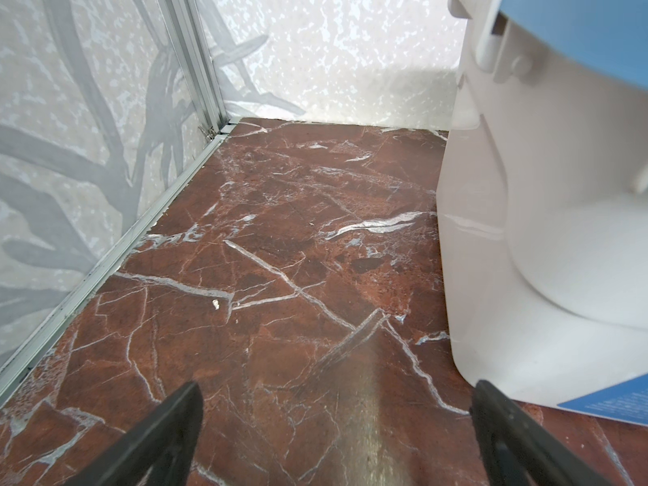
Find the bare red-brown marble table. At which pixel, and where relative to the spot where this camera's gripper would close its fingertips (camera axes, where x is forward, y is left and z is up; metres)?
(286, 235), offset (0.160, 0.038, 0.057)

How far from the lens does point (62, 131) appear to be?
0.873ft

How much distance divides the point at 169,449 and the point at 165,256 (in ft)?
0.632

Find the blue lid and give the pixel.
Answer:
[638,41]

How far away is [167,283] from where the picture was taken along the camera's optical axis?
22.6 cm

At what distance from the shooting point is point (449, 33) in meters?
0.331

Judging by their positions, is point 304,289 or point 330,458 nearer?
point 330,458

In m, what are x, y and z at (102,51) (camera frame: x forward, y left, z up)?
(0.292, 0.228, 0.185)

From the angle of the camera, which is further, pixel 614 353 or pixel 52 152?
pixel 52 152

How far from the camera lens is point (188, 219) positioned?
27.4cm

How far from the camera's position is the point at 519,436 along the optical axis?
6.7 centimetres

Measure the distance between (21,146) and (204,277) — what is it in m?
0.186

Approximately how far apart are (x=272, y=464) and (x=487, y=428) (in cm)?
11.5

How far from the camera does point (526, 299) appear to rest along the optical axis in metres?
0.092

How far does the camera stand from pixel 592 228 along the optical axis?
0.063 meters

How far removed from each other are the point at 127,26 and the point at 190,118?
0.398 ft

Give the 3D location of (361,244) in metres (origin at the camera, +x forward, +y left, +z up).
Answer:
(0.241, -0.034, -0.001)

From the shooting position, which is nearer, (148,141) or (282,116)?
(148,141)

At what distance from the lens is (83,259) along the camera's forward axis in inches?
11.62
